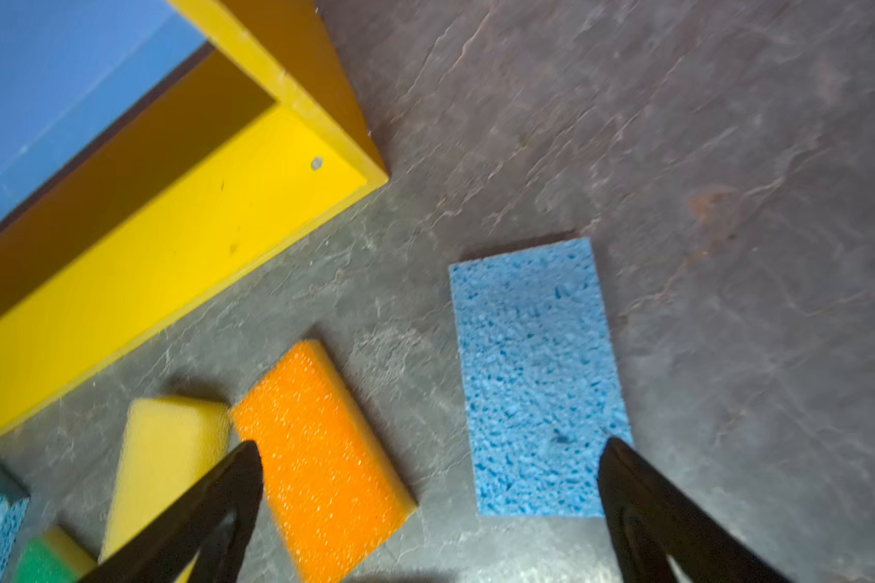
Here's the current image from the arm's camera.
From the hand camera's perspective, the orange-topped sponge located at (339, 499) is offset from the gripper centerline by 110 mm down.
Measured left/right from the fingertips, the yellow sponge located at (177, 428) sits 168 mm left.
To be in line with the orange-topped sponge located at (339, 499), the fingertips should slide 49 mm left.
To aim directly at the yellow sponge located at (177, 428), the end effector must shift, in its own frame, down.
